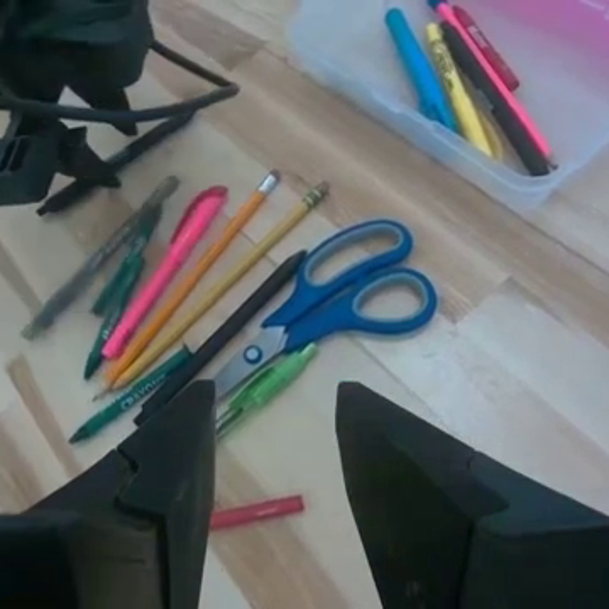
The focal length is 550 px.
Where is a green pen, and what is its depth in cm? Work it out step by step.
Position in the image: (105, 416)
Edge pixels: (72, 442), (188, 352)
Apparent size = √((188 − 72)² + (442 − 352)²) = 147 px
True size ≈ 8.7 cm
Depth = focal length × true size ÷ apparent size = 550 × 8.7 ÷ 147 = 32.6 cm
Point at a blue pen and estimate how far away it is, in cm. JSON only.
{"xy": [435, 109], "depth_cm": 35.0}
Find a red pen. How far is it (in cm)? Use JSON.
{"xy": [278, 508], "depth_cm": 28.0}
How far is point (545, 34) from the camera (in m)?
0.361
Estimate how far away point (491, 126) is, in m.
0.344
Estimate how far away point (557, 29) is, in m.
0.354
